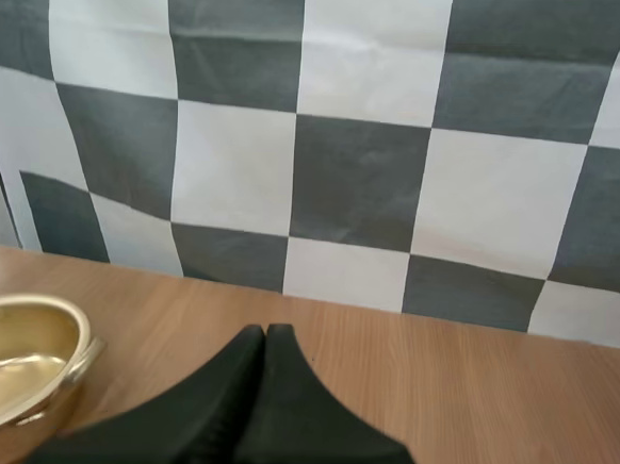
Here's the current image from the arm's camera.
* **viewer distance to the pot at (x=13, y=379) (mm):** 401
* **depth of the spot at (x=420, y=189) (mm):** 481
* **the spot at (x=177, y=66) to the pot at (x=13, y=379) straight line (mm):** 378
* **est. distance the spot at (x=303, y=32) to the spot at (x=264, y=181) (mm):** 179
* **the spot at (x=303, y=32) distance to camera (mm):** 455
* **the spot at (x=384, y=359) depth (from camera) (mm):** 462
